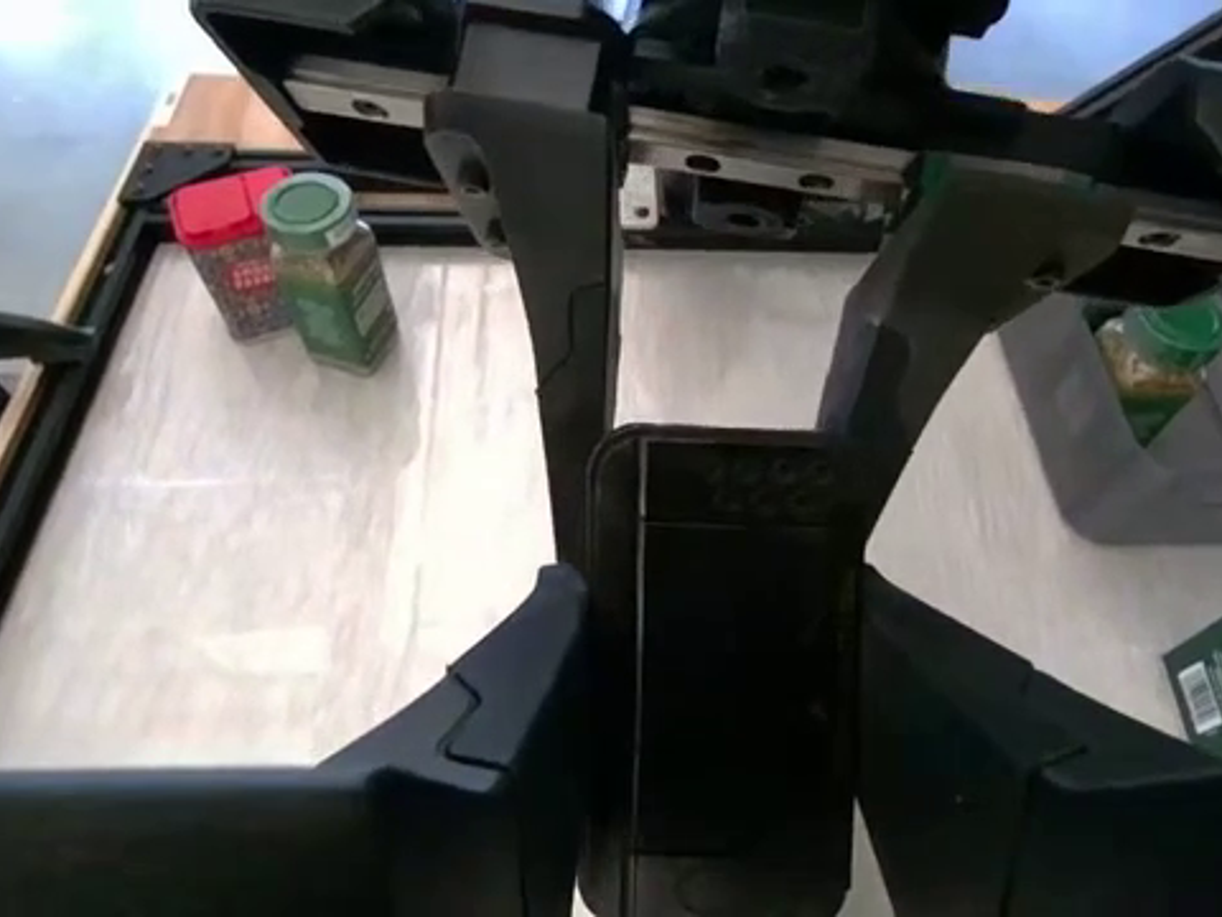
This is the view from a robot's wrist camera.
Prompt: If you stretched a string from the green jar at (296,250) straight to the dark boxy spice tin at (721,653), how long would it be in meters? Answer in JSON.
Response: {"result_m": 0.379}

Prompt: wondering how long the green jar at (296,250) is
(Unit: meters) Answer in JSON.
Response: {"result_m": 0.111}

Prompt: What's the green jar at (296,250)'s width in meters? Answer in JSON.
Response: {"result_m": 0.053}

